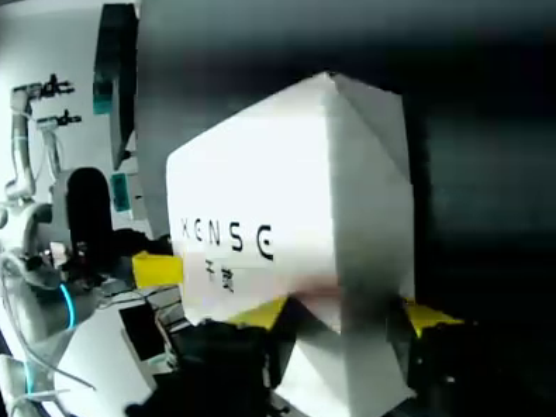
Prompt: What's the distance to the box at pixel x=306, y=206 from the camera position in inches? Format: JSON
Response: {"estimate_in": 3.8}

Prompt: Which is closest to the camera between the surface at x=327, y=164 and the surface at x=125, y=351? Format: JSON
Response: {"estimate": "surface at x=327, y=164"}

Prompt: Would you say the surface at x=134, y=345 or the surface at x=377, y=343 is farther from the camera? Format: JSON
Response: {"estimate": "surface at x=134, y=345"}

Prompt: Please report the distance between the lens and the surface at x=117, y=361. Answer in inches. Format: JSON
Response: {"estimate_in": 103.3}

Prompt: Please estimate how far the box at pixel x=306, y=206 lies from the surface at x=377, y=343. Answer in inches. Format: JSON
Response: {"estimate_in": 2.3}

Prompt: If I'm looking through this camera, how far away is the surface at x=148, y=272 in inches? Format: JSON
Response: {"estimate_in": 8.3}

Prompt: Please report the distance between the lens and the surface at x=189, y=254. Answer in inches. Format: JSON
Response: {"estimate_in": 8.2}

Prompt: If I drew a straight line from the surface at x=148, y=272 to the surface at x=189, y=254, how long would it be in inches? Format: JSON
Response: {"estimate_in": 1.6}

